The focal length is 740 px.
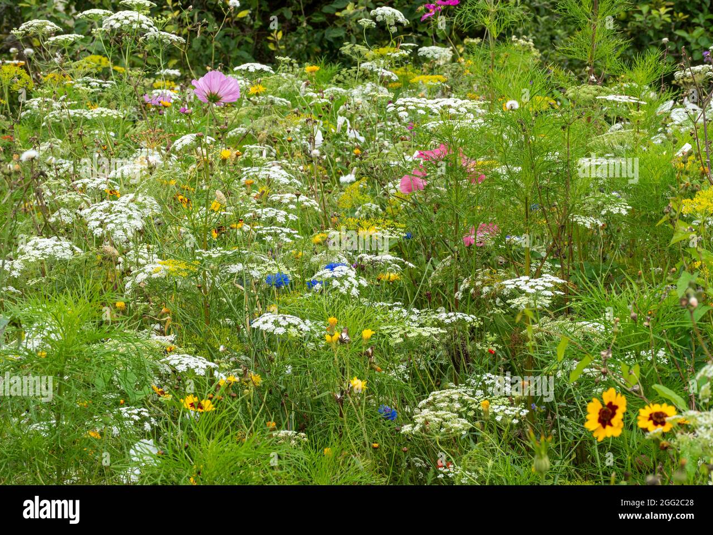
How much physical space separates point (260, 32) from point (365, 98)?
3341 mm

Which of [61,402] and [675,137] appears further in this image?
[675,137]

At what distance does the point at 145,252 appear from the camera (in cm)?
319

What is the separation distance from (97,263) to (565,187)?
194cm

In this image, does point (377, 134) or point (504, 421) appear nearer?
point (504, 421)

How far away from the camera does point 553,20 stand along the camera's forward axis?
778 cm

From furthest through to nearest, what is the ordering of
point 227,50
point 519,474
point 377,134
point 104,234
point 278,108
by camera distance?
point 227,50
point 278,108
point 377,134
point 104,234
point 519,474

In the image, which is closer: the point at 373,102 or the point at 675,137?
the point at 675,137

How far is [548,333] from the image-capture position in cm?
235

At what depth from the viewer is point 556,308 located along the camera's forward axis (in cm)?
290

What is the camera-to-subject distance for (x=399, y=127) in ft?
13.6

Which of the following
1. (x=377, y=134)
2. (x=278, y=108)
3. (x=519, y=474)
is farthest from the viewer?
(x=278, y=108)

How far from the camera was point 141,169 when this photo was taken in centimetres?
323

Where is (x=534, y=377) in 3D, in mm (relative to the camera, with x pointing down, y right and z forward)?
(359, 580, 2414)

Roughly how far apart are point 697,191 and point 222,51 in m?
5.19

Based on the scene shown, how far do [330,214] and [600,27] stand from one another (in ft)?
5.04

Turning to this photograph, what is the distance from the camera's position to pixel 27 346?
2260 millimetres

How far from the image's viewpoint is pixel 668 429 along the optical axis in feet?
4.90

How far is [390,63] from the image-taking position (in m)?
4.89

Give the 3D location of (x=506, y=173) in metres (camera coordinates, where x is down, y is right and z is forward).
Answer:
(-0.37, 0.59, 2.89)

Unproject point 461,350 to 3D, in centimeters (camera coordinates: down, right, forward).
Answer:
(30, 38, 266)

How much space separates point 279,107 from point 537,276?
101 inches

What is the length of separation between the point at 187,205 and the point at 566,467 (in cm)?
163
